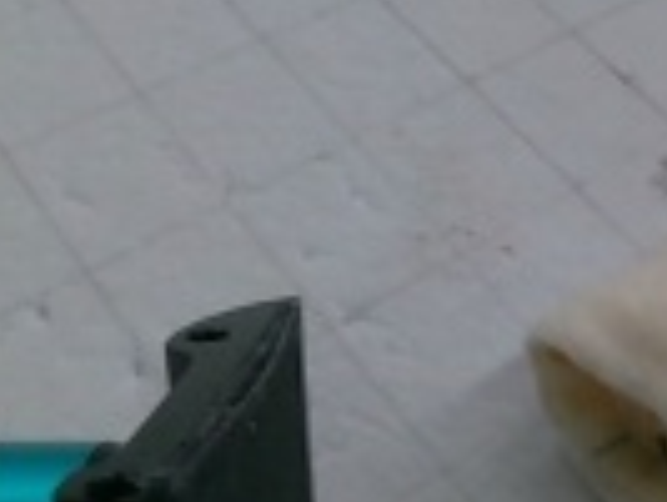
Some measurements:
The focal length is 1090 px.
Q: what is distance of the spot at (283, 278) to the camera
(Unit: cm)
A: Around 13.8 cm
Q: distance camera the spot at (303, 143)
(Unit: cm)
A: Around 15.2 cm
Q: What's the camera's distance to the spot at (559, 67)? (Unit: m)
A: Around 0.160 m
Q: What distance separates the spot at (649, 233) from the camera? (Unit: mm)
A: Around 140 mm
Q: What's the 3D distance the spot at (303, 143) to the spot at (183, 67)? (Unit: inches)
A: Around 0.9 in
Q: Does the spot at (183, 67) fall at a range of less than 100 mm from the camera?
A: No
